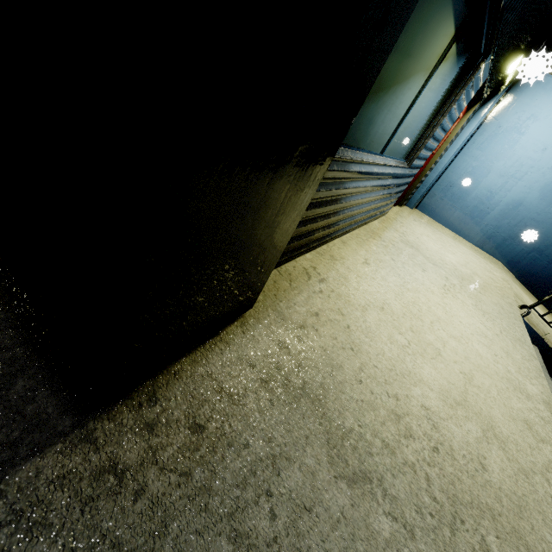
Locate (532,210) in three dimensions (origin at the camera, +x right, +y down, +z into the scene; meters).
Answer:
(6.05, -1.56, 6.51)

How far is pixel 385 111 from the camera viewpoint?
7.72 ft

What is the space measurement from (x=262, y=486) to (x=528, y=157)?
28.1 feet

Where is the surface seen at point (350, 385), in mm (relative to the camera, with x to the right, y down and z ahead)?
(470, 687, 1738)

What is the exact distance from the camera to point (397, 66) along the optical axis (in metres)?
1.96

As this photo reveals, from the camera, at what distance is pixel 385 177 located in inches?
134

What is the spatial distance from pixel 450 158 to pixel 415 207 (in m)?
1.46

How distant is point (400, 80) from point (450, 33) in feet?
2.39

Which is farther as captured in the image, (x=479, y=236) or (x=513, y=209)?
(x=479, y=236)

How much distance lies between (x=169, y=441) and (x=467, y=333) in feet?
10.4

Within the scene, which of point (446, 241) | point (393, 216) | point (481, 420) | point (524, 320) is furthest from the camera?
point (446, 241)

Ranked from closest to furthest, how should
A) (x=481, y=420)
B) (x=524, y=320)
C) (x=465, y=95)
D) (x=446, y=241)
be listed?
(x=481, y=420) < (x=465, y=95) < (x=524, y=320) < (x=446, y=241)

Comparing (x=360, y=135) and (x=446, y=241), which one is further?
(x=446, y=241)

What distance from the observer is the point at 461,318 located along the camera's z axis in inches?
129

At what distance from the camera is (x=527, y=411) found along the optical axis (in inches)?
92.8

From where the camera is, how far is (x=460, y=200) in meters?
7.21

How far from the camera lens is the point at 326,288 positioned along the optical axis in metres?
2.50

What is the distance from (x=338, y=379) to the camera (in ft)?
5.69

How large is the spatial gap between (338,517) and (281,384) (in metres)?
0.60

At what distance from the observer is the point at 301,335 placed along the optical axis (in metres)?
1.89

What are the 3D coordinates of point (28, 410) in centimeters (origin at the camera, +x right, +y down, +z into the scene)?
(-89, 49, 99)

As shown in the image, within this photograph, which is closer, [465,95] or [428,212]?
[465,95]

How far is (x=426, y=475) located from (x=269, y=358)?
104cm
